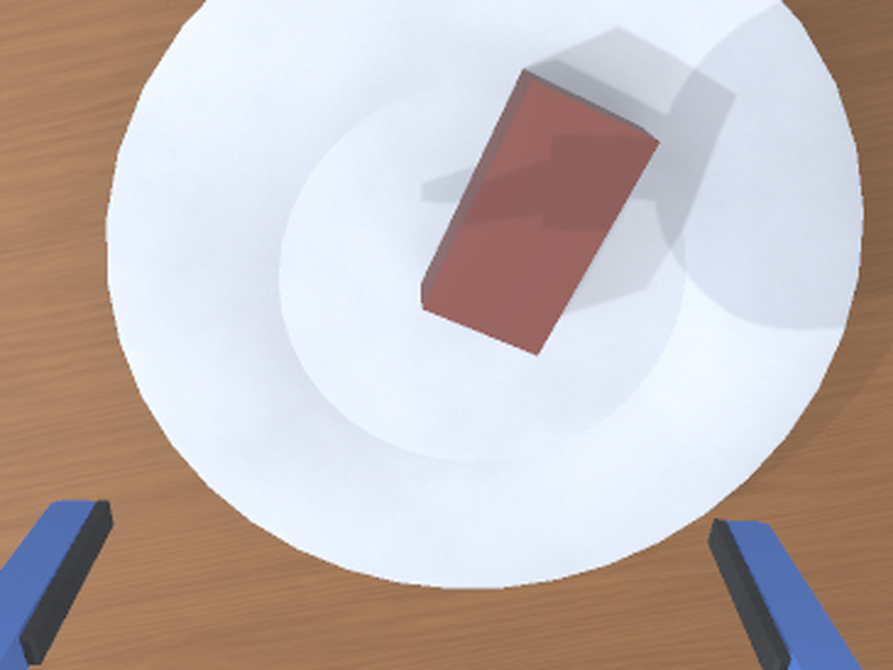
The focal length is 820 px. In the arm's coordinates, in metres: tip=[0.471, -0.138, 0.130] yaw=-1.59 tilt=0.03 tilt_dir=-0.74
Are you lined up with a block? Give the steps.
Block: pixel (534, 213)
Spot straight below the gripper: (412, 250)
Error right in the image ≈ 0.031 m
Error up in the image ≈ 0.018 m
Image right, in the arm's axes = (cos(yaw), sin(yaw)) = (cos(-1.59), sin(-1.59)) = (-0.019, -1.000)
Image up, in the arm's axes = (-sin(yaw), cos(yaw)) = (1.000, -0.019)
Move = error right · image right + error up · image up = 0.031 · (-0.019, -1.000) + 0.018 · (1.000, -0.019) = (0.017, -0.031) m
Target = tip + move = (0.471, -0.138) + (0.017, -0.031) = (0.488, -0.169) m
Length of the move = √(0.017² + (-0.031)²) = 0.035 m
Lined up (within 0.02 m)? 0.035 ≥ 0.02, so no
